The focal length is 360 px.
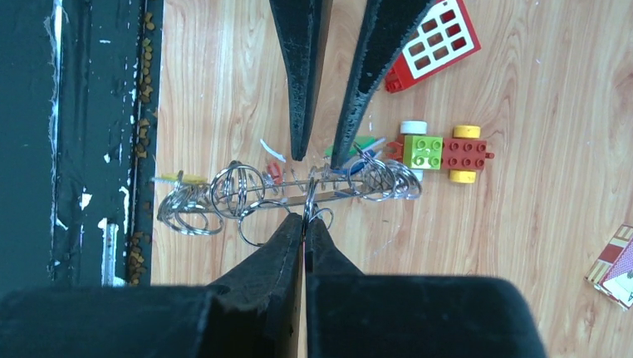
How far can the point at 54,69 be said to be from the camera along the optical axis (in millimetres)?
312

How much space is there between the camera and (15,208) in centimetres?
31.8

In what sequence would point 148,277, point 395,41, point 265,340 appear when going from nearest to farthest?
point 265,340
point 395,41
point 148,277

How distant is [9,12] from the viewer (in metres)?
0.300

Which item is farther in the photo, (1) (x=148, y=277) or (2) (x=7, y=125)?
(1) (x=148, y=277)

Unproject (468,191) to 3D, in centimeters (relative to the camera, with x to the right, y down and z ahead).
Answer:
(17.7, 1.5, 41.3)

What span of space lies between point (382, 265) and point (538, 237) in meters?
0.209

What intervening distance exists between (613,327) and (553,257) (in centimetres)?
15.4

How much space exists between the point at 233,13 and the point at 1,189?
261mm

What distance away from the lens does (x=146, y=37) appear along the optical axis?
0.330 meters

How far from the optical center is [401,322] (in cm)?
3.1

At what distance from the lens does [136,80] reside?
13.07 inches

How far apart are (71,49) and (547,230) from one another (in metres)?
0.554

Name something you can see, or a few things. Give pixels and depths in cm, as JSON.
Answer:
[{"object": "small red-and-white card box", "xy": [630, 265], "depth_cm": 45.0}]

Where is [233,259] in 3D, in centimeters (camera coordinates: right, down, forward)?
(-8.5, 8.3, 36.7)

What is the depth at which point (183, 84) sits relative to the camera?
1.107ft

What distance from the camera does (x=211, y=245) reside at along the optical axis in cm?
36.1

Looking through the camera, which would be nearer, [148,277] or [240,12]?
[240,12]
